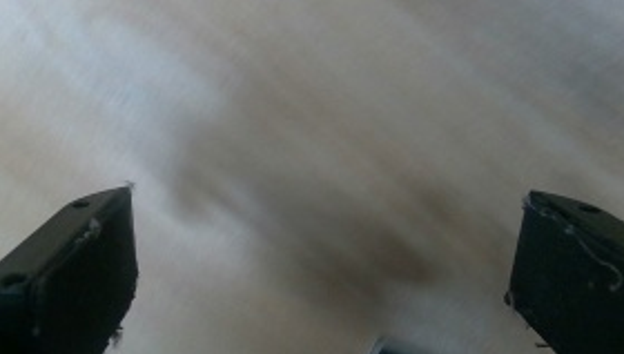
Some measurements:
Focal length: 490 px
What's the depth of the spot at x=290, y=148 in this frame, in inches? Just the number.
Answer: 4.6
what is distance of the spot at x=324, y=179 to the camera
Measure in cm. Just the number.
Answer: 12.0
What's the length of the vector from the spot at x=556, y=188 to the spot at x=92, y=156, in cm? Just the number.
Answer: 11.3
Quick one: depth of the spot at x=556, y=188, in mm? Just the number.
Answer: 120
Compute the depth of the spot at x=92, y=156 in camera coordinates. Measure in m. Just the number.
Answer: 0.118
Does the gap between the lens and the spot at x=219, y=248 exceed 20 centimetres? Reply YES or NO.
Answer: NO
